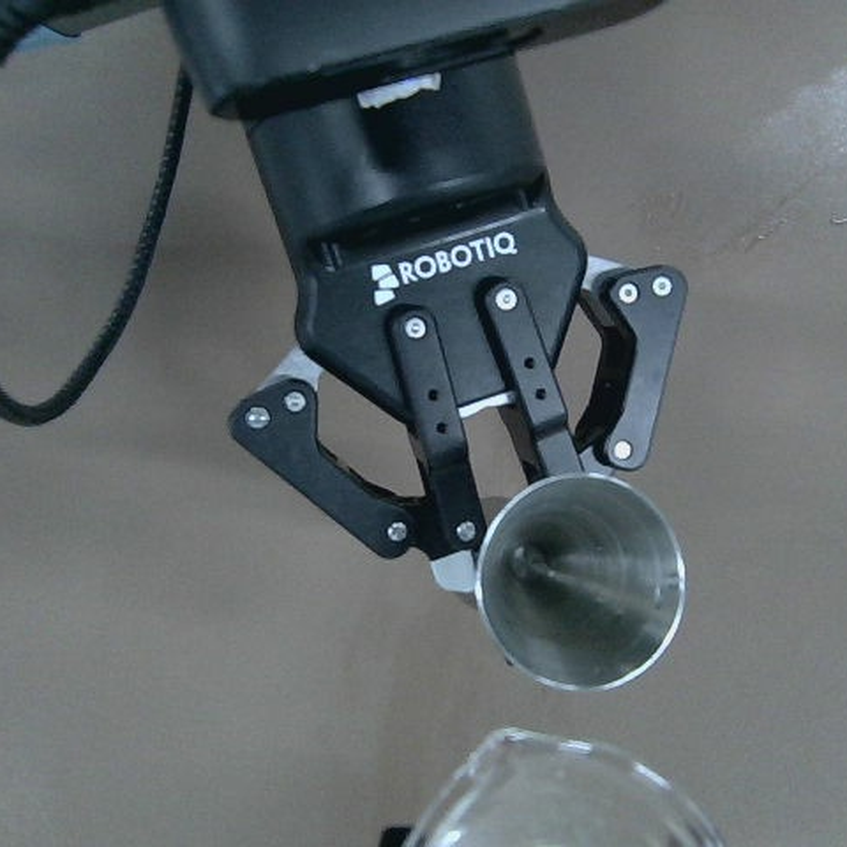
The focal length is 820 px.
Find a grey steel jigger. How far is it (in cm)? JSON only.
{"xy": [579, 569], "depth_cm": 21.3}
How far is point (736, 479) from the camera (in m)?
0.399
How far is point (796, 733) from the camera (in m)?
0.368
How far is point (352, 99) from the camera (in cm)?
18.1
